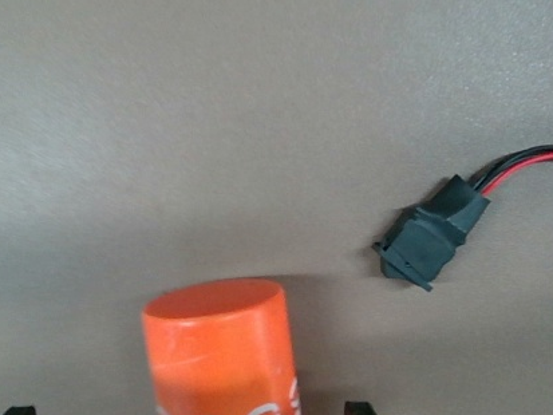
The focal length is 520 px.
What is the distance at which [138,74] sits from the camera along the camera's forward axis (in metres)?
0.181

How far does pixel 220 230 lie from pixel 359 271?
2.01 inches

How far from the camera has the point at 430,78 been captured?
0.579 ft

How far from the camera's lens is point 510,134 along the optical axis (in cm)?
17.7

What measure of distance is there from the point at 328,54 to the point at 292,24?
0.052 feet

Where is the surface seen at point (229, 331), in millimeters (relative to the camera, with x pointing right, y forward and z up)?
(-14, 151, -36)

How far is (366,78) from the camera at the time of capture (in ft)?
0.582

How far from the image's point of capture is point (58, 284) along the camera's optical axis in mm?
192

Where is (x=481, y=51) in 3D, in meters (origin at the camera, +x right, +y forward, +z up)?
(0.065, 0.175, 0.050)

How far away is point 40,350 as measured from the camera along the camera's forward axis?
0.195 m

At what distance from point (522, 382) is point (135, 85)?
171mm

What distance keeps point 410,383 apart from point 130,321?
0.344 ft

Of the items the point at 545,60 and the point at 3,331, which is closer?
the point at 545,60

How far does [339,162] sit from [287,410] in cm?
8.3

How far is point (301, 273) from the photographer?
0.611 ft

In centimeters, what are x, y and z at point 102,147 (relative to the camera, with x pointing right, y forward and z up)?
(-6.4, 18.5, 2.2)

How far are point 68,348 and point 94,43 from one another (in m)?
0.116

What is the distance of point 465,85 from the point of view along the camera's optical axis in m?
0.176

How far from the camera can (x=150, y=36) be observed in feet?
0.590
